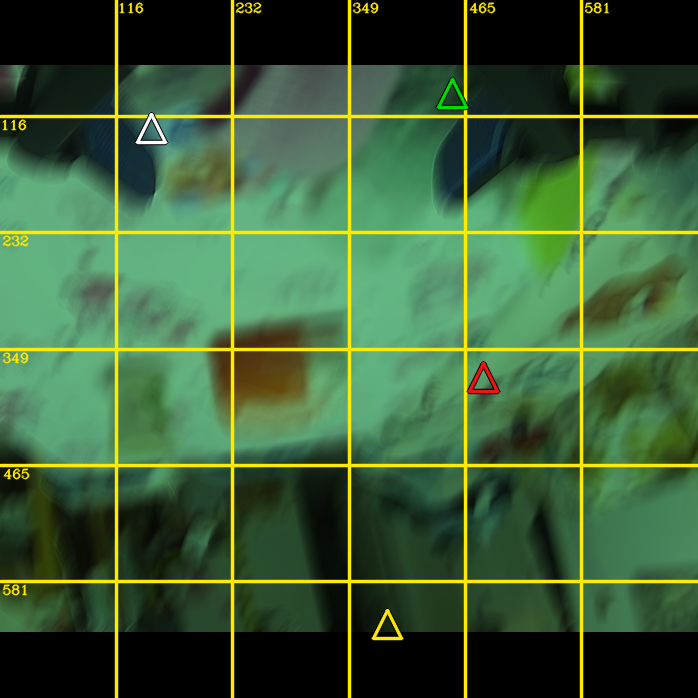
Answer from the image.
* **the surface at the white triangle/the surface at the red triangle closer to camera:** The surface at the white triangle.
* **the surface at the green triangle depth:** 6.9 inches.
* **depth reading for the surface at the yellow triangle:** 147.6 inches.
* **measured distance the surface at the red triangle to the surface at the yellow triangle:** 133.6 inches.
